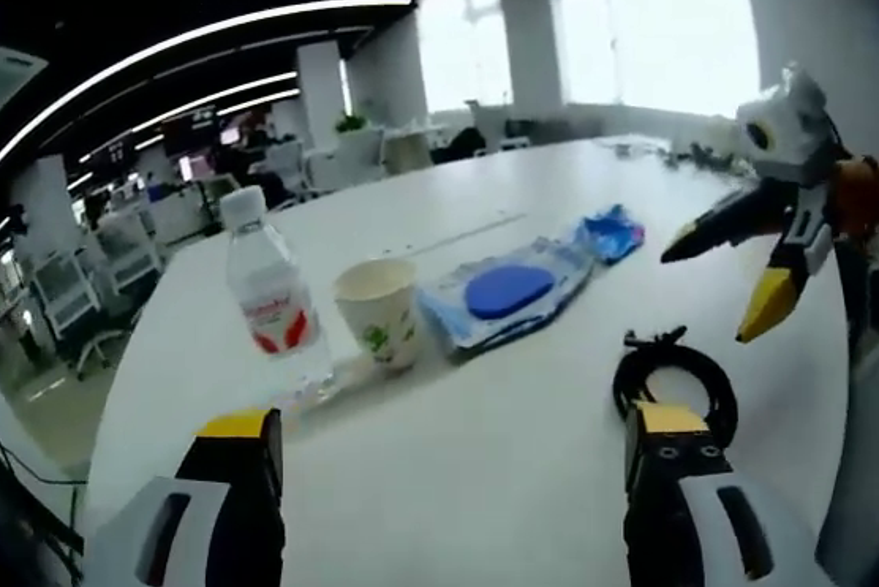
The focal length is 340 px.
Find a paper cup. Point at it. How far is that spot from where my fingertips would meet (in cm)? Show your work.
Where the fingertips would meet: at (436, 397), depth ~ 12.4 cm
Paper cup: at (372, 280), depth ~ 28.3 cm
Forward = object depth - fingertip depth = 28.3 - 12.4 = 15.9 cm
Right of the fingertips ~ -5.8 cm
Down from the fingertips ~ -3.9 cm
Distance = sqrt(forward**2 + right**2 + down**2) = sqrt(15.9**2 + (-5.8)**2 + (-3.9)**2) = 17.4 cm
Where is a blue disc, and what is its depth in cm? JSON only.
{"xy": [501, 290], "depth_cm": 35.1}
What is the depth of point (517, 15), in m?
2.50
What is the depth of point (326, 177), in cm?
266.6
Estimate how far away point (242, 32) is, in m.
3.25
